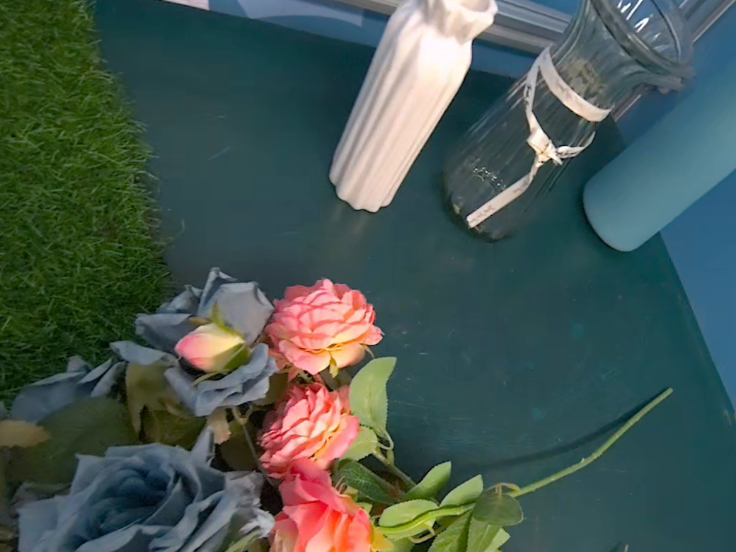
**Question:** Let me check the distance from the pink spray at (316, 420) to the point at (417, 541). Report lengths in m.
**Answer:** 0.107m

**Question:** what is distance of the point at (615, 275) to the camera
Report lengths in m.
**Answer:** 0.532m

**Question:** Checking: how far is the pink spray at (316, 420) from my camera right now? Report lengths in m.
**Answer:** 0.269m

**Question:** Find the distance between the point at (417, 541) and the camera. Report lengths in m.
**Answer:** 0.291m

**Question:** depth from camera for the point at (1, 446)
Report lengths in m.
**Answer:** 0.208m

**Question:** What's the camera's distance to the point at (235, 21)? Report lengths in m.
**Answer:** 0.470m

**Question:** the depth at the point at (581, 495)? Report lengths in m.
**Answer:** 0.387m

